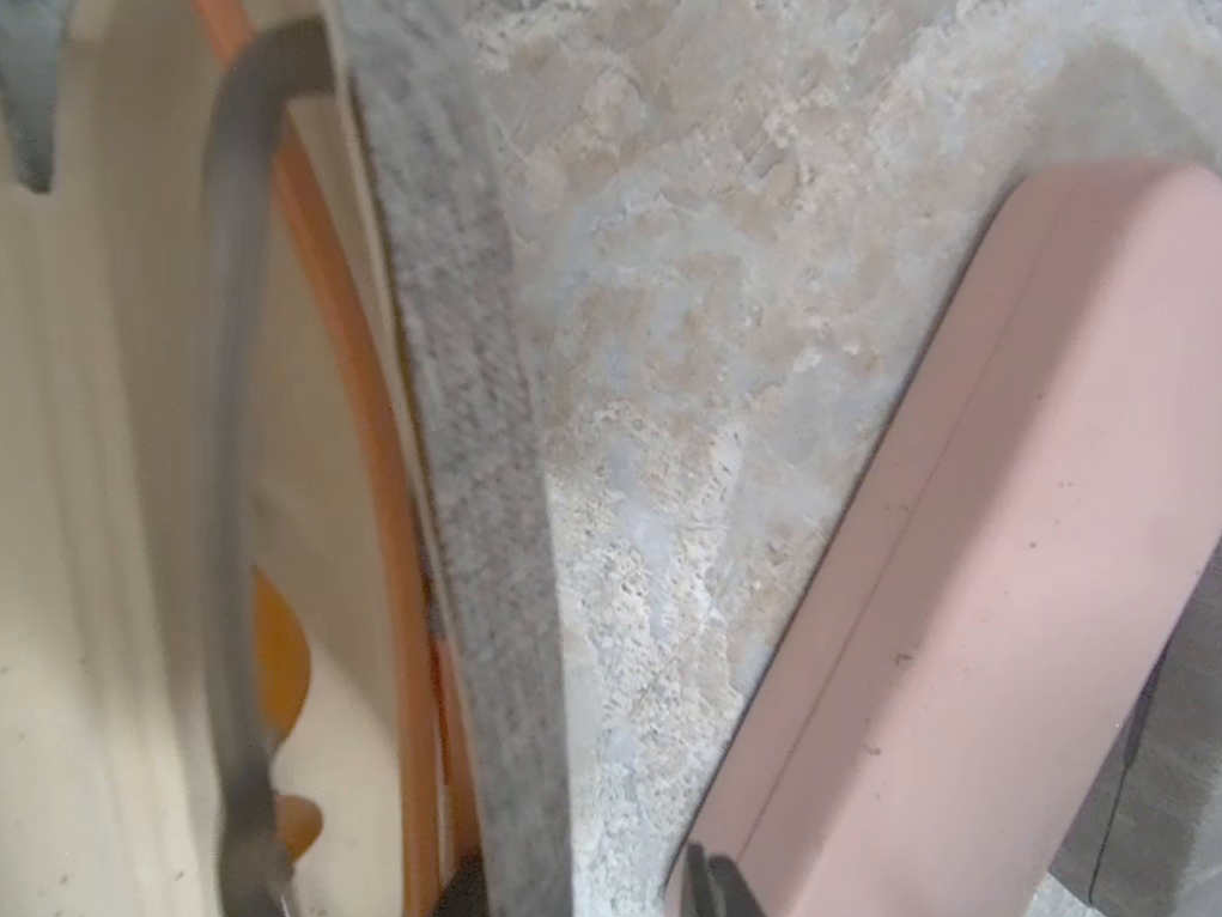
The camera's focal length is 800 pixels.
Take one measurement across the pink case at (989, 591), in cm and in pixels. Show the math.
Physical size ≈ 6.3 cm
Edges: (844, 517), (1147, 672)
Size in the image = sqrt((1147 - 844)^2 + (672 - 517)^2) = 340 px
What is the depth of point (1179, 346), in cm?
12.9
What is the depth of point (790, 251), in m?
0.13
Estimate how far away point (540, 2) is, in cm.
10.3
